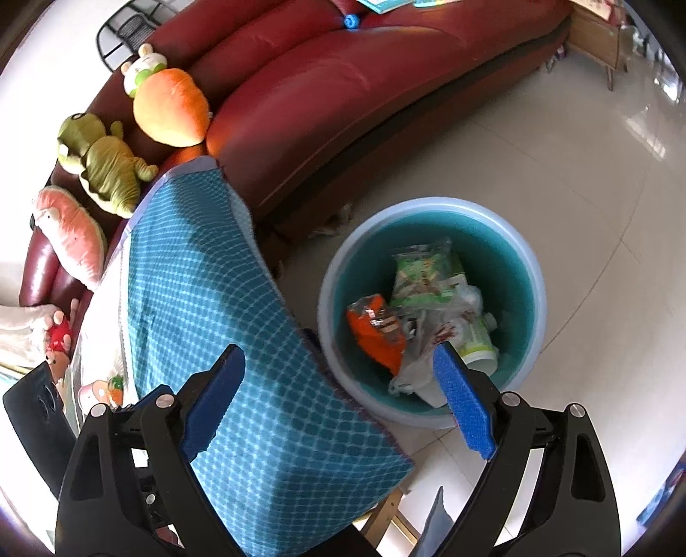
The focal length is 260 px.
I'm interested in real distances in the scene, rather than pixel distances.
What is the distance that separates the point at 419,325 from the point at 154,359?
0.35m

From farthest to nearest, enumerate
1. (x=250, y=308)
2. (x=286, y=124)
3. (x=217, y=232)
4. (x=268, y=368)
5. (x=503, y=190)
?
1. (x=503, y=190)
2. (x=286, y=124)
3. (x=217, y=232)
4. (x=250, y=308)
5. (x=268, y=368)

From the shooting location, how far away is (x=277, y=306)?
29.0cm

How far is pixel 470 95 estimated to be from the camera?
0.59 m

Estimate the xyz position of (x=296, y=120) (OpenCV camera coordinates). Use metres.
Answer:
(-0.091, -0.322, 0.473)

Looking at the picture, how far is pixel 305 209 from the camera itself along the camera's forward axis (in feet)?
2.15

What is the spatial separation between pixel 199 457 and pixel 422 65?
0.81m

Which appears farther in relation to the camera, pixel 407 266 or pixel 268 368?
pixel 407 266

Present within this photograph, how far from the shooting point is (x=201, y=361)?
246 mm

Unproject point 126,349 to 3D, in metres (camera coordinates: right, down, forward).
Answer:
(-0.366, 0.127, 0.328)

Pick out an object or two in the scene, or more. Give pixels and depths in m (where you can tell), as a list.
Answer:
- teal bin (527, 274): 0.209 m
- orange wrapper (377, 334): 0.262 m
- blue checked cloth (240, 342)
- red leather sofa (343, 99): 0.457 m
- green packet (424, 274): 0.279 m

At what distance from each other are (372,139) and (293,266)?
47.0cm

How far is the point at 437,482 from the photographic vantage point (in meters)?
0.47

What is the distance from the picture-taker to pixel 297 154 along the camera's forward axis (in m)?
0.49

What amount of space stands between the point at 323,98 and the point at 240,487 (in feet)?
2.12

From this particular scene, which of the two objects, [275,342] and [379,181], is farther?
[379,181]

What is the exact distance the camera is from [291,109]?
477 mm

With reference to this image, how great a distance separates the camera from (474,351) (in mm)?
252
